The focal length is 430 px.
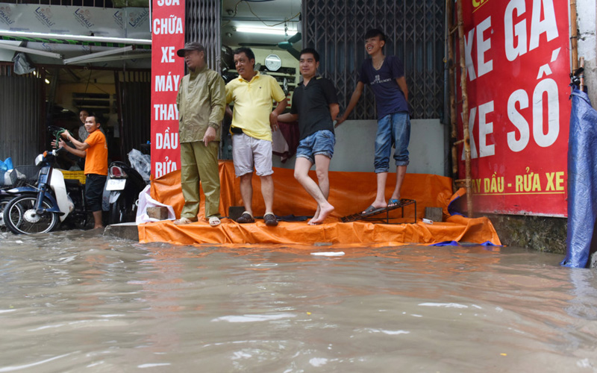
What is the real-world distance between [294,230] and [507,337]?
263 centimetres

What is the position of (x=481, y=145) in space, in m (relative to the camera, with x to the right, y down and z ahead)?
(1.82, -0.40, 4.23)

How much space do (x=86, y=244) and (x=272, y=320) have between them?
293 cm

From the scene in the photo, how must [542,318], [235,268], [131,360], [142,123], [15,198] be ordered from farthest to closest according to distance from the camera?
[142,123], [15,198], [235,268], [542,318], [131,360]

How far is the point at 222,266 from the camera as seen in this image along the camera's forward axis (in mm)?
2572

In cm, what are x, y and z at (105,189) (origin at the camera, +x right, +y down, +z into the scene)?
(-243, 3, 538)

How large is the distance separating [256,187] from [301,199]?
20.4 inches

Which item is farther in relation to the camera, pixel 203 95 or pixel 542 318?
pixel 203 95

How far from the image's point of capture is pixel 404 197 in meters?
4.79

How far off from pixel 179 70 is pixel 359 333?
4537mm

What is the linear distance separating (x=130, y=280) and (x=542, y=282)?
211 centimetres

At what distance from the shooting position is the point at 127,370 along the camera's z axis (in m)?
1.05

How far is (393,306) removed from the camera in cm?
160

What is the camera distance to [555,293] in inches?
75.3

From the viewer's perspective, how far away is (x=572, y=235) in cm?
270

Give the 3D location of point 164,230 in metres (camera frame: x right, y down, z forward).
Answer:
(-1.24, 0.40, 3.95)

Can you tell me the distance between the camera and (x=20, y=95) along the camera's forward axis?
725 cm

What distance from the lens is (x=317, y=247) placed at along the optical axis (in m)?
3.60

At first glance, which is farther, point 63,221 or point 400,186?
point 63,221

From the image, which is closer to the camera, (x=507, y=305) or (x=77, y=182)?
(x=507, y=305)

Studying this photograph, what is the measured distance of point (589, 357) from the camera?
1.14 meters

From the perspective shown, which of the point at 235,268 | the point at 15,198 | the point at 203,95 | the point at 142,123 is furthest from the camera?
the point at 142,123

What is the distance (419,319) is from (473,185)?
3280 millimetres
